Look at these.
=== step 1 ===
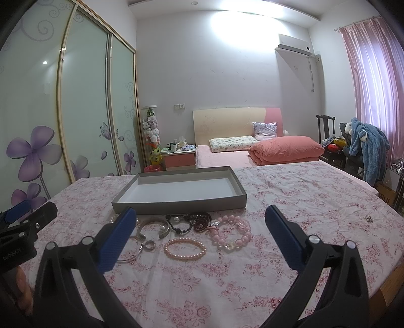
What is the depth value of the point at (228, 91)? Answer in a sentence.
Looking through the camera, the point at (228, 91) is about 88.4 inches away.
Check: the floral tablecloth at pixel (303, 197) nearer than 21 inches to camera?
yes
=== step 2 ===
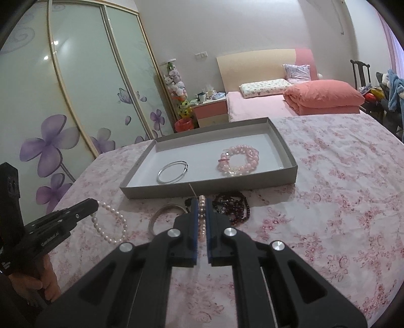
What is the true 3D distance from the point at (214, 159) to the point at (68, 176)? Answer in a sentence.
The distance from the point at (214, 159) to the point at (68, 176) is 36.2 inches.
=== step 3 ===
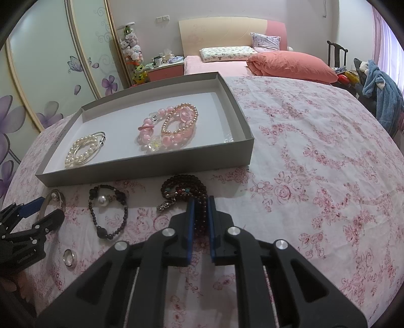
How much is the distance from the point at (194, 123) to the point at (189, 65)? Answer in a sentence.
The estimated distance from the point at (189, 65) to the point at (194, 123) is 62.1 inches.
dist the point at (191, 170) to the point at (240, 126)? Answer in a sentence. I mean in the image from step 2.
Taking depth into account, the point at (191, 170) and the point at (240, 126) are 6.9 inches apart.
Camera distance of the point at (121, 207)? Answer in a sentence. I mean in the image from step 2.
The camera is separated from the point at (121, 207) by 11.3 inches.
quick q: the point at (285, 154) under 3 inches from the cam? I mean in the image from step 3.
no
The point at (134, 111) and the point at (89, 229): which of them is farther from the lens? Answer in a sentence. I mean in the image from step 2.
Between the point at (89, 229) and the point at (134, 111), the one that lies farther from the camera is the point at (134, 111).
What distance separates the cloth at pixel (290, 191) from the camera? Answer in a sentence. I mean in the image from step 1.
From where the picture was taken, the cloth at pixel (290, 191) is about 14.6 inches away.
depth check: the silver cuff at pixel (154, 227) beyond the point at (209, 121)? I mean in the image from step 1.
no
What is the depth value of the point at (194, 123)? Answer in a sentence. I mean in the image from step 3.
The range from the camera to the point at (194, 123) is 7.2 inches.
